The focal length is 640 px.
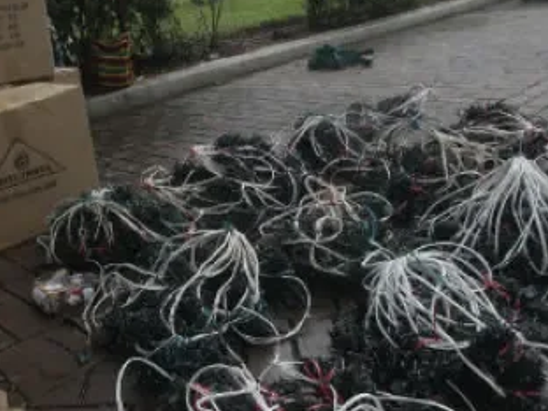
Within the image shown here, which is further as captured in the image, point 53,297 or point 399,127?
point 399,127

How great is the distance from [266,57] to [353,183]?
3.70 m

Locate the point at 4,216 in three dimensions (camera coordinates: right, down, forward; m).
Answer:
(-1.24, 0.05, 2.79)

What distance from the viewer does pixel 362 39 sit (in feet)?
25.4

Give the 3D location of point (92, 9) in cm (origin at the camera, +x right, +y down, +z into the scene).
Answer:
(-152, -163, 517)

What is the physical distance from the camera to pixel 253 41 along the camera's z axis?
7.53 meters

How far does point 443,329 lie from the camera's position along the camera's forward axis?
1.94 m

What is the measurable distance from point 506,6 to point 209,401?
9.60 metres

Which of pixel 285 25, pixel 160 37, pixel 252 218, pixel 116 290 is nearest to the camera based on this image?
pixel 116 290

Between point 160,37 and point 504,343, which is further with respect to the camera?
point 160,37

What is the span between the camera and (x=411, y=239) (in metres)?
2.55

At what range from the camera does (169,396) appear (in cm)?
173

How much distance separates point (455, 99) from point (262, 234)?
2.85 metres

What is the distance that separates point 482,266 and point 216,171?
4.27 feet

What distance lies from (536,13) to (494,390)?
811cm

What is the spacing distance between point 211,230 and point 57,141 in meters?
1.02

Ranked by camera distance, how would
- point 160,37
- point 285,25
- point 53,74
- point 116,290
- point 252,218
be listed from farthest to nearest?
point 285,25 → point 160,37 → point 53,74 → point 252,218 → point 116,290

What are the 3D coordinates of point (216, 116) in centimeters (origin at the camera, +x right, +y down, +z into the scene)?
(-46, -68, 488)

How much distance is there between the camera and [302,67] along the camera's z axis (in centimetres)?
653

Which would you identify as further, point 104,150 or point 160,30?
point 160,30

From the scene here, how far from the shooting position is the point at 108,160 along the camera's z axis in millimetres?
3990

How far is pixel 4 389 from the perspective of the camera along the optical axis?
1889 mm

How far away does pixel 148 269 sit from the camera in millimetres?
2412
